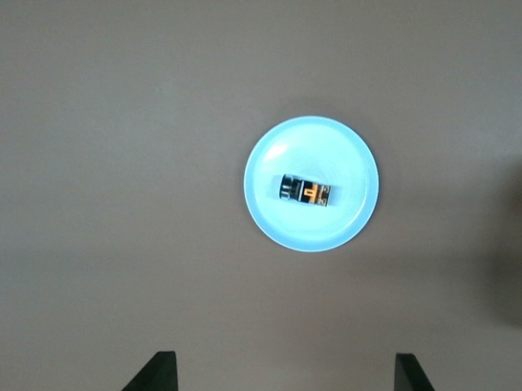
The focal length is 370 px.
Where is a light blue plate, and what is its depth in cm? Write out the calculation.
Location: (315, 148)
Endpoints: (244, 184), (378, 184)
Apparent span = 378 − 244 = 134 px
Real span ≈ 18.5 cm
Distance from the camera = focal length × real span / apparent span = 370 × 18.5 / 134 = 51.1 cm
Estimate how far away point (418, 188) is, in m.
0.53
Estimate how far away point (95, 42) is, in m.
0.50
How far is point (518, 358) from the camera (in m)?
0.57
